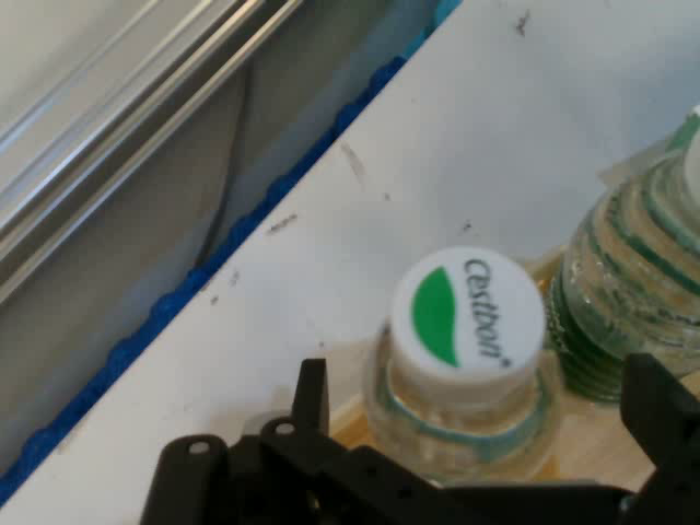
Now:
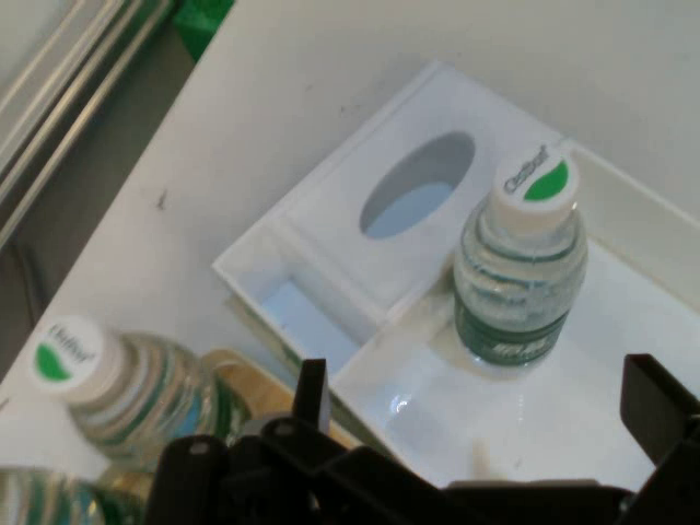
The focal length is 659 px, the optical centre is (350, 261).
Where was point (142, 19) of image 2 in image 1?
out of view
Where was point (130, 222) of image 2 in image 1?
[474, 42]
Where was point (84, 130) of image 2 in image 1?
out of view
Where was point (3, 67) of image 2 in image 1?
out of view
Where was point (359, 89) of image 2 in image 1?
out of view
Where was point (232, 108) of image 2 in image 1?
out of view
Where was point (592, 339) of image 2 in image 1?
out of view
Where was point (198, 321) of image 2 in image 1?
[557, 187]
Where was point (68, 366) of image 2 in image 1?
out of view
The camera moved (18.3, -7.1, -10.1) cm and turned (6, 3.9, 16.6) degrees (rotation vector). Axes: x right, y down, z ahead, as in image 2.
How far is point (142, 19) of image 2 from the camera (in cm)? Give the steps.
In image 1: out of view, so can't triangulate
Depth by eye ≈ 69.6 cm
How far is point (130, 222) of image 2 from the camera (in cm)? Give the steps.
In image 1: (474, 42)
Lens distortion: small
With the camera's turn undone = (474, 42) rotated by (-6, -3.9, -16.6) degrees = (370, 98)
Shift in x = 370 - 130 = 240 px
Pixels from centre = 370 - 350 = 20 px
Depth = (focal length × move right - pixels from centre × move ahead) / shift = (659 × 18.3 - 20 × (-10.1)) / 240 = (12059.7 - (-202)) / 240 = 12261.7 / 240 = 51.1 cm
